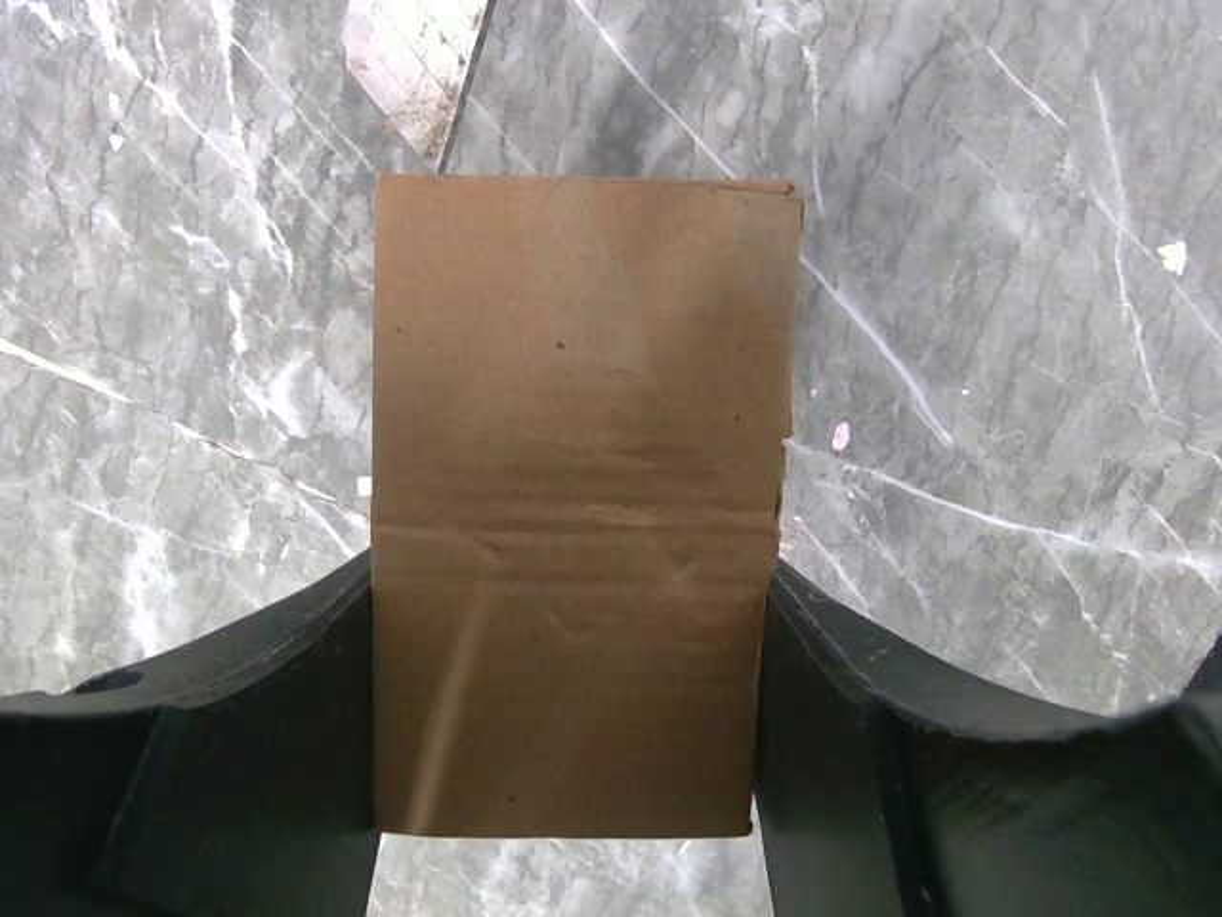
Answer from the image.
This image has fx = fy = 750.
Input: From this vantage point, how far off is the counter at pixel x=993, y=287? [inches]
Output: Roughly 8.4 inches.
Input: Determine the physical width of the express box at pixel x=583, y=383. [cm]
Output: Roughly 6.0 centimetres.
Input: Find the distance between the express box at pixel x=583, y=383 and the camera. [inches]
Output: Roughly 4.3 inches.
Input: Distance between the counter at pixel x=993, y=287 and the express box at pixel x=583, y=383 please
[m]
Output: Roughly 0.161 metres.
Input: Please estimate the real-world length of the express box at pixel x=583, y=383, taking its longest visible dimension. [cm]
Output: Roughly 9.9 centimetres.
